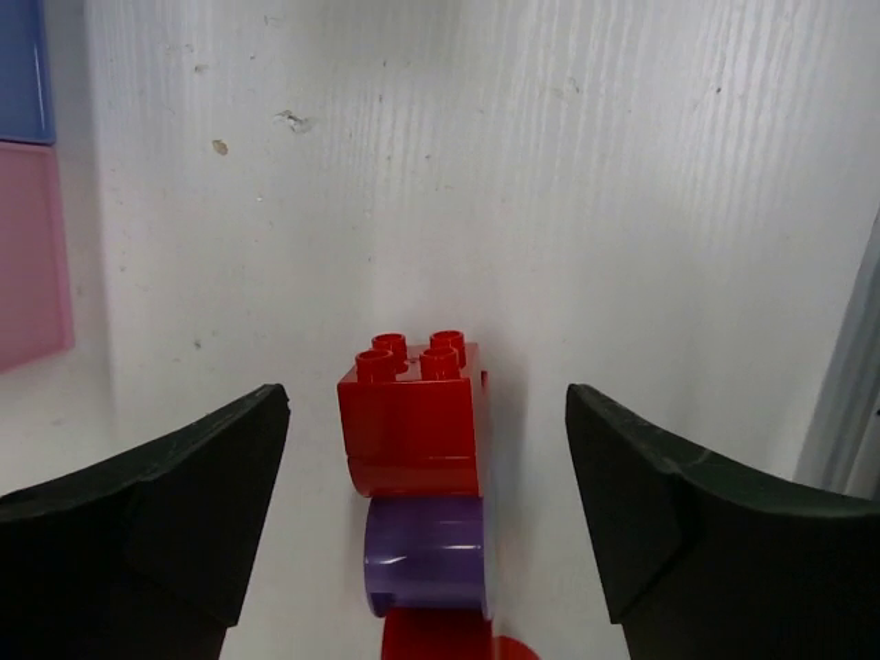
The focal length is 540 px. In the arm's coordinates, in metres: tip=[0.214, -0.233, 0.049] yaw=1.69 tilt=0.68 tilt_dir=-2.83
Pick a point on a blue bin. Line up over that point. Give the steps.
Blue bin: pixel (25, 96)
Where the gripper would land: (423, 396)
Gap right in the picture ≈ -0.135 m
Gap up in the picture ≈ 0.088 m
Picture right, in the arm's axes = (cos(yaw), sin(yaw)) = (cos(1.69), sin(1.69)) = (-0.119, 0.993)
Picture up, in the arm's axes = (-sin(yaw), cos(yaw)) = (-0.993, -0.119)
Move = gap right × picture right + gap up × picture up = -0.135 × (-0.119, 0.993) + 0.088 × (-0.993, -0.119) = (-0.071, -0.145) m
Target = tip + move = (0.214, -0.233) + (-0.071, -0.145) = (0.143, -0.378) m
Length of the move = √((-0.071)² + (-0.145)²) = 0.161 m
Lined up to begin with (within 0.02 m)? 0.161 ≥ 0.02, so no
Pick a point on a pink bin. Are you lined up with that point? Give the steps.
Pink bin: pixel (35, 288)
Where the gripper would land: (423, 396)
Gap right in the picture ≈ -0.141 m
Gap up in the picture ≈ 0.026 m
Picture right, in the arm's axes = (cos(yaw), sin(yaw)) = (cos(1.69), sin(1.69)) = (-0.119, 0.993)
Picture up, in the arm's axes = (-sin(yaw), cos(yaw)) = (-0.993, -0.119)
Move = gap right × picture right + gap up × picture up = -0.141 × (-0.119, 0.993) + 0.026 × (-0.993, -0.119) = (-0.009, -0.143) m
Target = tip + move = (0.214, -0.233) + (-0.009, -0.143) = (0.205, -0.376) m
Length of the move = √((-0.009)² + (-0.143)²) = 0.143 m
Lined up (within 0.02 m)? 0.143 ≥ 0.02, so no
